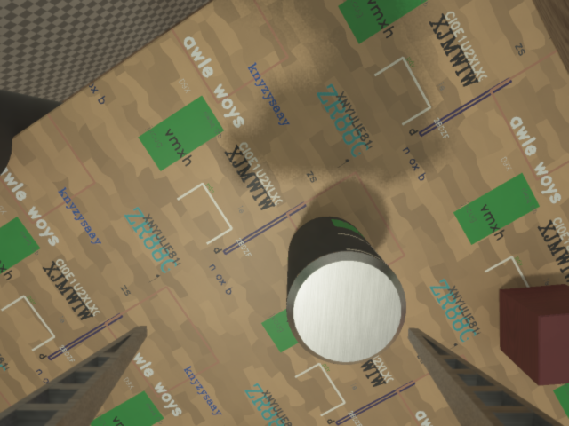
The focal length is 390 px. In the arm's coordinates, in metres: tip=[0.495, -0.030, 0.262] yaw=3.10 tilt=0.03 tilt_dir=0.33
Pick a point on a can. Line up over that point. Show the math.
Can: at (341, 294)
Spot straight below the gripper: (285, 234)
Error right in the image ~ 0.032 m
Error up in the image ~ -0.006 m
Image right, in the arm's axes = (cos(yaw), sin(yaw)) = (cos(3.10), sin(3.10)) = (-0.999, 0.042)
Image up, in the arm's axes = (-sin(yaw), cos(yaw)) = (-0.042, -0.999)
Move = error right * image right + error up * image up = 0.032 * (-0.999, 0.042) + (-0.006) * (-0.042, -0.999) = (-0.032, 0.007) m
Goal = tip + move = (0.495, -0.030) + (-0.032, 0.007) = (0.463, -0.023) m
Length of the move = sqrt((-0.032)**2 + 0.007**2) = 0.033 m
Lined up to begin with (within 0.02 m)? 0.033 >= 0.02, so no
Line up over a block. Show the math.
Block: at (537, 331)
Spot straight below the gripper: (285, 234)
Error right in the image ~ 0.185 m
Error up in the image ~ -0.057 m
Image right, in the arm's axes = (cos(yaw), sin(yaw)) = (cos(3.10), sin(3.10)) = (-0.999, 0.042)
Image up, in the arm's axes = (-sin(yaw), cos(yaw)) = (-0.042, -0.999)
Move = error right * image right + error up * image up = 0.185 * (-0.999, 0.042) + (-0.057) * (-0.042, -0.999) = (-0.182, 0.065) m
Goal = tip + move = (0.495, -0.030) + (-0.182, 0.065) = (0.313, 0.035) m
Length of the move = sqrt((-0.182)**2 + 0.065**2) = 0.193 m
Lined up to begin with (within 0.02 m)? 0.193 >= 0.02, so no
